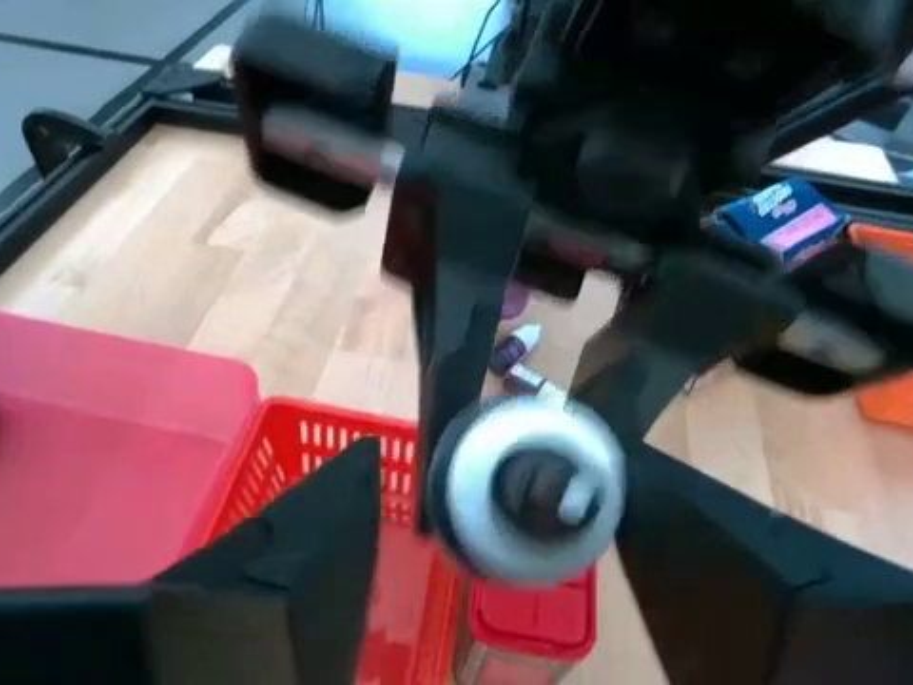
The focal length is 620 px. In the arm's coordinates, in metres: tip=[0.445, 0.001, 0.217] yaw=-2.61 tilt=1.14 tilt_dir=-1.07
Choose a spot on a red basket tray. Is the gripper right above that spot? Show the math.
Red basket tray: at (301, 430)
Spot straight below the gripper: (487, 455)
Error right in the image ≈ -0.065 m
Error up in the image ≈ 0.130 m
Image right, in the arm's axes = (cos(yaw), sin(yaw)) = (cos(-2.61), sin(-2.61)) = (-0.862, -0.507)
Image up, in the arm's axes = (-sin(yaw), cos(yaw)) = (0.507, -0.862)
Move = error right × image right + error up × image up = -0.065 × (-0.862, -0.507) + 0.130 × (0.507, -0.862) = (0.122, -0.079) m
New position = tip + move = (0.445, 0.001) + (0.122, -0.079) = (0.567, -0.078) m
Length of the move = √(0.122² + (-0.079)²) = 0.145 m
Lined up (within 0.02 m)? 0.145 ≥ 0.02, so no
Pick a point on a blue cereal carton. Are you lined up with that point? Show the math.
Blue cereal carton: at (788, 219)
Spot straight below the gripper: (487, 455)
Error right in the image ≈ 0.193 m
Error up in the image ≈ 0.225 m
Image right, in the arm's axes = (cos(yaw), sin(yaw)) = (cos(-2.61), sin(-2.61)) = (-0.862, -0.507)
Image up, in the arm's axes = (-sin(yaw), cos(yaw)) = (0.507, -0.862)
Move = error right × image right + error up × image up = 0.193 × (-0.862, -0.507) + 0.225 × (0.507, -0.862) = (-0.052, -0.292) m
New position = tip + move = (0.445, 0.001) + (-0.052, -0.292) = (0.393, -0.291) m
Length of the move = √((-0.052)² + (-0.292)²) = 0.297 m
Lined up (within 0.02 m)? 0.297 ≥ 0.02, so no
